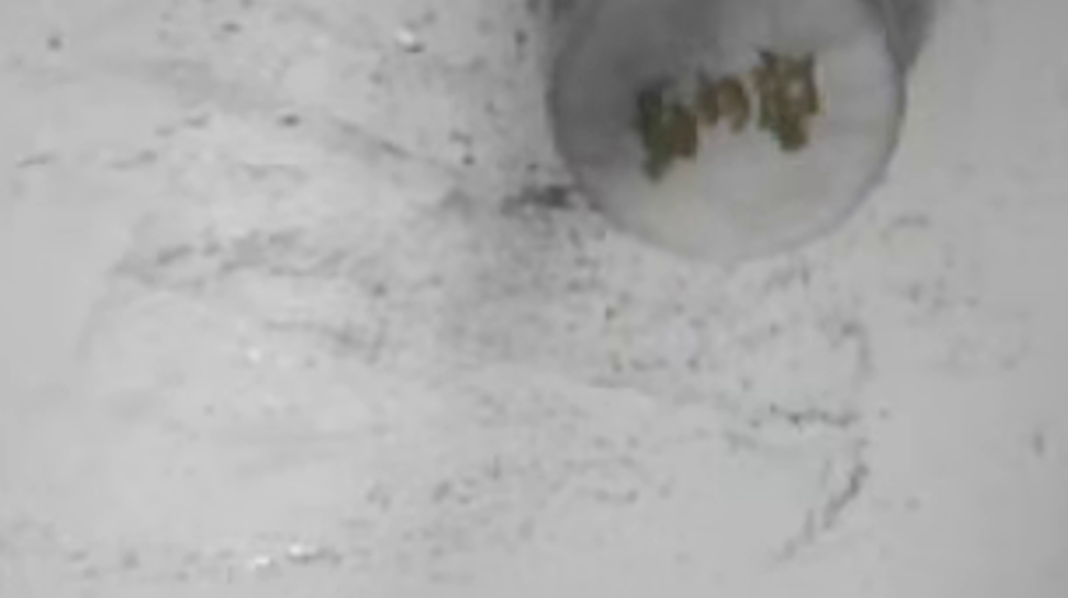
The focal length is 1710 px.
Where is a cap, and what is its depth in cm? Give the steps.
Pixel: (726, 57)
Edges: (551, 64), (908, 64)
Apparent size = 908 − 551 = 357 px
Actual size ≈ 2.8 cm
Depth = focal length × actual size ÷ apparent size = 1710 × 2.8 ÷ 357 = 13.4 cm
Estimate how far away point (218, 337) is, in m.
0.166
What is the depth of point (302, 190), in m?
0.155
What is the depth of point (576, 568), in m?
0.182
